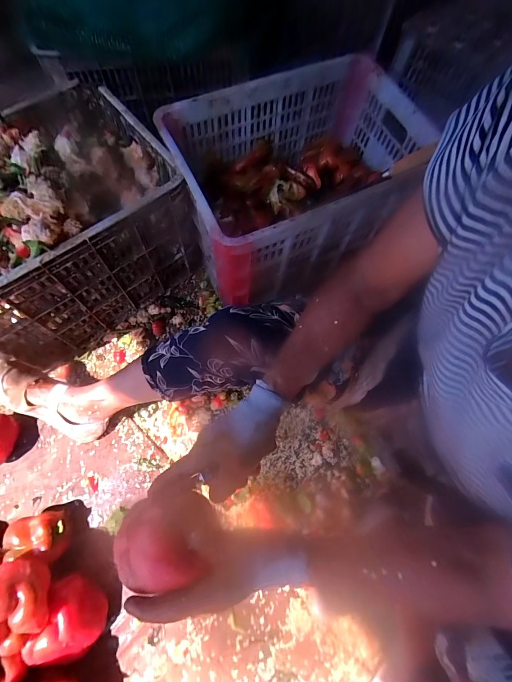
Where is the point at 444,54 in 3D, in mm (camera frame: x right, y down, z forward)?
(469, -715, 784)

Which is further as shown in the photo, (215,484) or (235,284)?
(235,284)

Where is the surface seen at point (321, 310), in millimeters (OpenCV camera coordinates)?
(83, -39, 396)

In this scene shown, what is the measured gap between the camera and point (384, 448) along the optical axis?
0.68 m

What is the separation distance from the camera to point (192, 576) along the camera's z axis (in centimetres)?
29.3

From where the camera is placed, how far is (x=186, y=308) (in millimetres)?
805

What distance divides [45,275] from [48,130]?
1.300ft

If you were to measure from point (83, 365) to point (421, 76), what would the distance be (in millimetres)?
1132

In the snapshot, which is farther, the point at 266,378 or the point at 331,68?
the point at 331,68

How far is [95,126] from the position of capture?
694mm

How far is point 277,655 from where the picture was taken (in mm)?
561

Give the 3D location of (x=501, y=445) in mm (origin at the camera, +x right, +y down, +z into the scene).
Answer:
(196, 84, 251)

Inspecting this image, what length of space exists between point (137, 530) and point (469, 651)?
0.34m

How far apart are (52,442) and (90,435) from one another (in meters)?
0.10

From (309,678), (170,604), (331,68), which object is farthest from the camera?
(331,68)

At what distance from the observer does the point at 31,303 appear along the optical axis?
22.26 inches

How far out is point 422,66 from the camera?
32.19 inches

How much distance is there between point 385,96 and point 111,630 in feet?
4.02

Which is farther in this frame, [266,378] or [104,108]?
[104,108]

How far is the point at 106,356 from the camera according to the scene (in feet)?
2.47

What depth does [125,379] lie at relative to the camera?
0.57 m

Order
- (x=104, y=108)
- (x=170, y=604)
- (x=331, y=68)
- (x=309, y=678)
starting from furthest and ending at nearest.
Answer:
(x=331, y=68) > (x=104, y=108) > (x=309, y=678) > (x=170, y=604)

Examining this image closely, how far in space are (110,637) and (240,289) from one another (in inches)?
27.45
